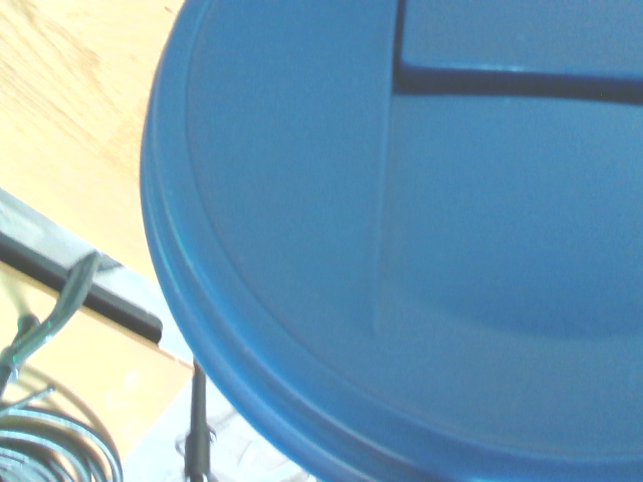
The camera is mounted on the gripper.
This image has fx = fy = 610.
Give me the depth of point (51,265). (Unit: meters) About 0.556 meters.
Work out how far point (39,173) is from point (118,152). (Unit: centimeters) Roughly 4.8 centimeters in a straight line.
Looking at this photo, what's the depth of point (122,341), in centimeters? I'd say 57.6 centimeters.
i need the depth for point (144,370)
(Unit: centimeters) Looks like 59.1 centimeters.
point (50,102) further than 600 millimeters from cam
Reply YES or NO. NO
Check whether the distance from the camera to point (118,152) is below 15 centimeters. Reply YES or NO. NO
